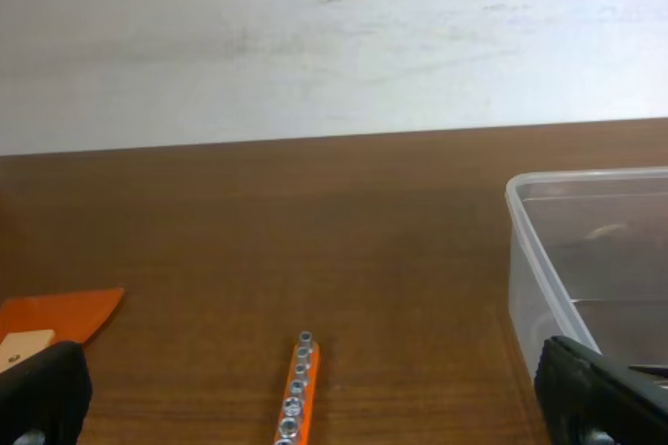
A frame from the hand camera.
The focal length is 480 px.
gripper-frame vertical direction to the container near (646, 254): down
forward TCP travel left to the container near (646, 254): 19.6 cm
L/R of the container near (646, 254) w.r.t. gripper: right
